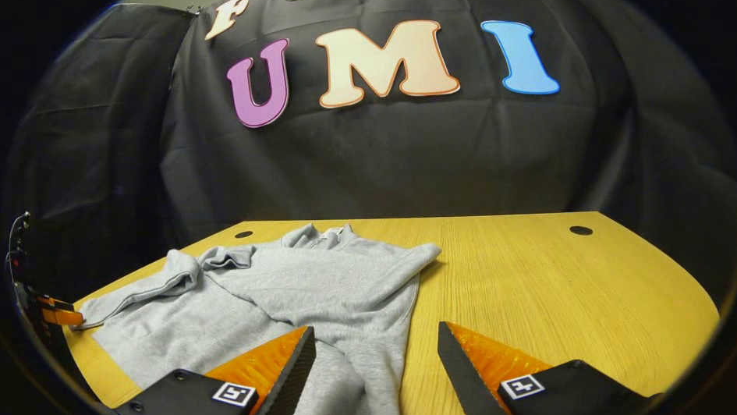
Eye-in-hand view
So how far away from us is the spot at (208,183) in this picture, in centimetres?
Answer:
86.3 centimetres.
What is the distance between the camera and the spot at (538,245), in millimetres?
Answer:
373 millimetres.
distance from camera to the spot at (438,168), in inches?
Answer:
24.2 inches.
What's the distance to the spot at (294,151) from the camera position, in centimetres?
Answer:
71.5 centimetres.
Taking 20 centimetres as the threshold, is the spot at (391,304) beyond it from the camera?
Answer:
Yes.
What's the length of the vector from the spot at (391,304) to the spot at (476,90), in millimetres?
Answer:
589 millimetres.
